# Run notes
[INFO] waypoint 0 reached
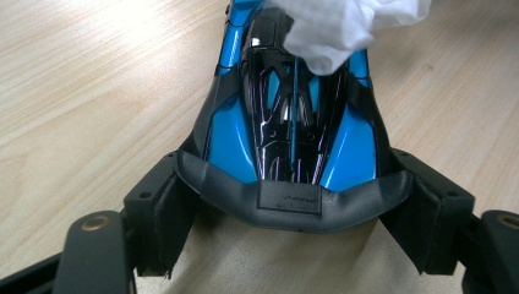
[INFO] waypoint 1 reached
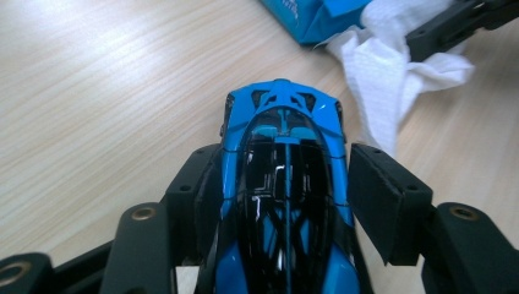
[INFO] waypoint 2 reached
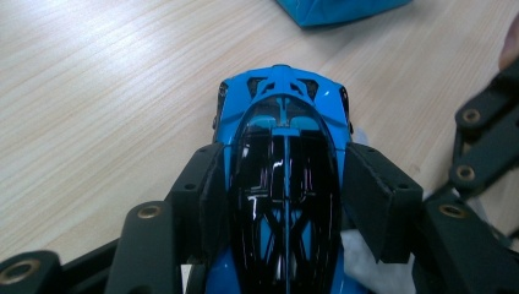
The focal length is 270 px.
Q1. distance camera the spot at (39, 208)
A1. The camera is 12.7cm from the spot at (39, 208).

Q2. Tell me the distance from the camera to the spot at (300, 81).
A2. 14.1cm or so.

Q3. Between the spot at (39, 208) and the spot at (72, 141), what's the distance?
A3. Just about 3.8cm.

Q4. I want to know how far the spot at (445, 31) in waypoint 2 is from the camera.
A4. Estimated at 20.5cm.

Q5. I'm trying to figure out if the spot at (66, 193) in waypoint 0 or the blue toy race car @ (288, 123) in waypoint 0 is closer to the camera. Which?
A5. Closer: the blue toy race car @ (288, 123) in waypoint 0

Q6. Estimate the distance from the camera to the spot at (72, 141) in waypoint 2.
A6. I'd estimate 14.7cm.

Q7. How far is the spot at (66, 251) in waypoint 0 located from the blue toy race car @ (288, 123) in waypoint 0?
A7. It's about 6.0cm.

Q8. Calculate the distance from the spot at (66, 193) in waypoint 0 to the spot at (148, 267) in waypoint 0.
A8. My estimate is 6.5cm.

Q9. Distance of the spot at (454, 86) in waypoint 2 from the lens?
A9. Depth: 17.5cm.

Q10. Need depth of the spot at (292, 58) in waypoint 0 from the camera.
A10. Close to 8.7cm.

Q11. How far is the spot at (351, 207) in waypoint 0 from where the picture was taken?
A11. 6.6cm, roughly.

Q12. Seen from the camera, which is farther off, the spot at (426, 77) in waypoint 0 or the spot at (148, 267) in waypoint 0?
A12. The spot at (426, 77) in waypoint 0, by depth.

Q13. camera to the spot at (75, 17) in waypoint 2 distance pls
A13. The depth is 20.4cm.

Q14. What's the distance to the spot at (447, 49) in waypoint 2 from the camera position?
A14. Close to 19.4cm.

